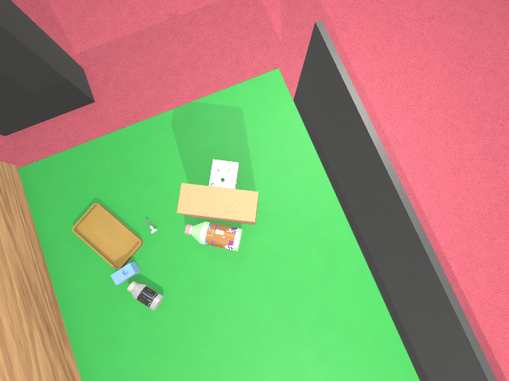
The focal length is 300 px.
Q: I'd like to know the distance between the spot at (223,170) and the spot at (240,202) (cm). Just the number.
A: 27.5
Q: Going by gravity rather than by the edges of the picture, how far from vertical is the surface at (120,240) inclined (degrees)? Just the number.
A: 90
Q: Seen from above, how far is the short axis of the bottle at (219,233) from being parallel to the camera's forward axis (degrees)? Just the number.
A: 11
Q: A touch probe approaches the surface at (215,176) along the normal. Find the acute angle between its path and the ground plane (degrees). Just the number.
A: 89
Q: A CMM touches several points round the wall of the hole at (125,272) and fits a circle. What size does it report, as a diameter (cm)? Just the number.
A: 1.7
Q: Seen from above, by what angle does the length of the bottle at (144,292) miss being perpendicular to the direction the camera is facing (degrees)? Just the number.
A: 31
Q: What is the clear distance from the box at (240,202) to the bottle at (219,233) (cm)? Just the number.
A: 0.8
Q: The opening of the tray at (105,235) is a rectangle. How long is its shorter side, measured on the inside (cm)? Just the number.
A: 10.4
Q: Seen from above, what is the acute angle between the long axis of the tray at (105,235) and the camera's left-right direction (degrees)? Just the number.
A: 39
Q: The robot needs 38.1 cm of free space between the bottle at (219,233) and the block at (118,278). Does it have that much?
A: no
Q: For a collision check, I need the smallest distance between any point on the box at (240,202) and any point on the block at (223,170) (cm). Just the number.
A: 1.0
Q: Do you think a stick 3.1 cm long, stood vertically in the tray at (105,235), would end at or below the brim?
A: no
